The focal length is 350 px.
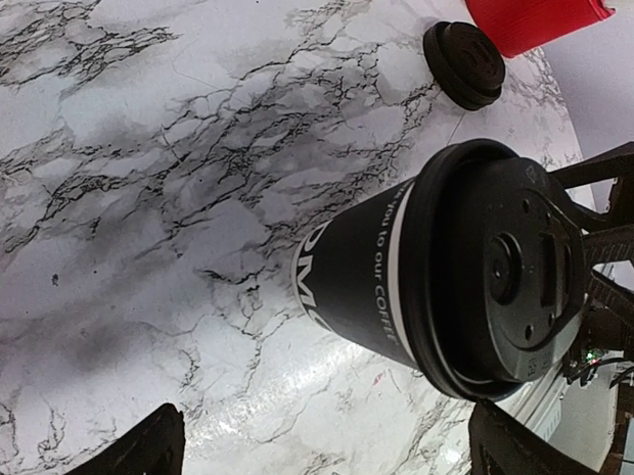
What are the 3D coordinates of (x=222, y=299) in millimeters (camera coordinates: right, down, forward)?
(-47, 31, 165)

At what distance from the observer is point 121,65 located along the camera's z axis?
14.8 centimetres

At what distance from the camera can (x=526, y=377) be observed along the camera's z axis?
8.4cm

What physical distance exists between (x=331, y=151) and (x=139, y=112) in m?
0.11

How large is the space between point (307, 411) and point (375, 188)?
5.60 inches

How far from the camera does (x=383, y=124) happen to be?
0.744ft

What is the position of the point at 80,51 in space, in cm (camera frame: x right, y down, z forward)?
(-12.6, -10.0, 13.6)

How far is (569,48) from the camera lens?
0.43 meters

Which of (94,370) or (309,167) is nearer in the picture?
(94,370)

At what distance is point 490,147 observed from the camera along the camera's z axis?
0.375ft

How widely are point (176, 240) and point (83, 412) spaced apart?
0.10 meters

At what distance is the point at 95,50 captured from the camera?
5.54 inches

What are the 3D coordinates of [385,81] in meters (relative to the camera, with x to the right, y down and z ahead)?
(0.049, -0.115, 0.232)

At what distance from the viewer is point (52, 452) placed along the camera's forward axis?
112 mm

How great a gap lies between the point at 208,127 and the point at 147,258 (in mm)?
74

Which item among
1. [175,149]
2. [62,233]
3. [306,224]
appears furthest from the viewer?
[306,224]

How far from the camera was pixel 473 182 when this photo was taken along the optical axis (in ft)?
0.34

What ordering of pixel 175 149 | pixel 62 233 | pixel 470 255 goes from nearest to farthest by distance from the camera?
1. pixel 470 255
2. pixel 62 233
3. pixel 175 149

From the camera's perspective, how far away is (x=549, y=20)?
0.26m

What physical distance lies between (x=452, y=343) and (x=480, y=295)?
1.5 centimetres

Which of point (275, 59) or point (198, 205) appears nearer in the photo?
point (198, 205)

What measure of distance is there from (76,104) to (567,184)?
0.27 metres

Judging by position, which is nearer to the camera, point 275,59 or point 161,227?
point 161,227
